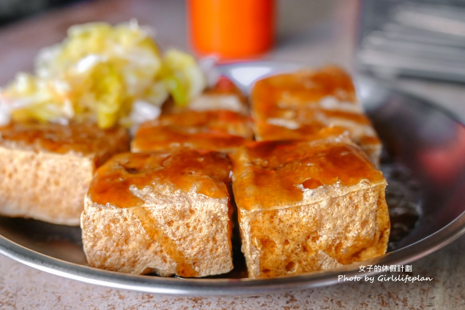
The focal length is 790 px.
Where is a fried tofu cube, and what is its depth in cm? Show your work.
Location: (307, 206)
Edge pixels: (234, 197), (388, 215)
Span in the image = √((388 - 234)² + (215 - 197)²) = 155 px
Real span ≈ 5.0 cm
Depth = focal length · real span / span in the image = 790 · 5.0 / 155 = 25.5 cm
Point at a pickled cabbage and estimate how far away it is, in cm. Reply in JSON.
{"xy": [100, 78], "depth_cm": 32.4}
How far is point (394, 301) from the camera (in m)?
0.249
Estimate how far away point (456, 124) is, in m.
0.314
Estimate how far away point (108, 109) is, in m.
0.315
